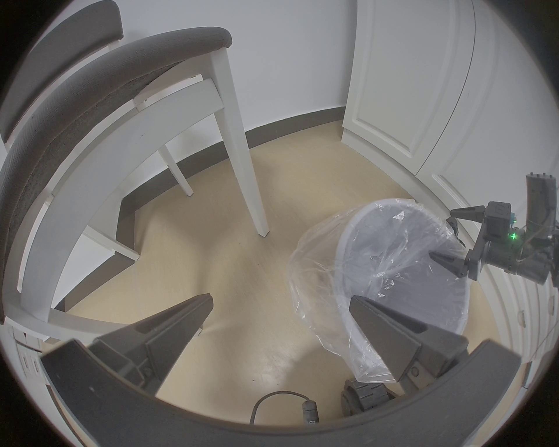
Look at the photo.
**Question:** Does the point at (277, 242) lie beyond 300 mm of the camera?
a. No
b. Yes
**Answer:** b.

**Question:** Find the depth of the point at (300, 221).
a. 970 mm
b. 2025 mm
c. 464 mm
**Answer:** c.

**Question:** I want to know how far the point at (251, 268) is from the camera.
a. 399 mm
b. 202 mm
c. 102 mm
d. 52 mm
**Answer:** a.

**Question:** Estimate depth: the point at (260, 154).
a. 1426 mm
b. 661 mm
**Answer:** b.

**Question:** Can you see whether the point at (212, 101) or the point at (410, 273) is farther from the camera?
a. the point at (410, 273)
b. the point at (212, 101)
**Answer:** a.

